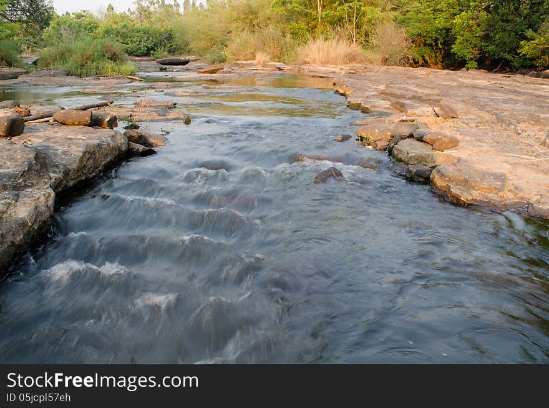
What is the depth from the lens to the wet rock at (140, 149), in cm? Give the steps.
Edge pixels: (128, 145), (155, 153)
Real span across the view ≈ 40.8 cm
Span in pixels = √((155 − 128)² + (153 − 145)²) = 28 px
Focal length ≈ 390 px
Distance from the camera = focal length × real span / span in pixels = 390 × 40.8 / 28 = 568.3 cm
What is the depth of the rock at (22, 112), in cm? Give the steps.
Edge pixels: (14, 110), (31, 113)
Real span across the view ≈ 25.8 cm
Span in pixels = √((31 − 14)² + (113 − 110)²) = 17 px
Distance from the camera = focal length × real span / span in pixels = 390 × 25.8 / 17 = 591.9 cm
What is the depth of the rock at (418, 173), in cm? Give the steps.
Edge pixels: (407, 170), (433, 170)
Real span across the view ≈ 29.9 cm
Span in pixels = 433 − 407 = 26 px
Distance from the camera = focal length × real span / span in pixels = 390 × 29.9 / 26 = 448.5 cm
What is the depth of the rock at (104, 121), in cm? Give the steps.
Edge pixels: (92, 119), (118, 121)
Real span across the view ≈ 38.3 cm
Span in pixels = √((118 − 92)² + (121 − 119)²) = 26 px
Distance from the camera = focal length × real span / span in pixels = 390 × 38.3 / 26 = 574.5 cm
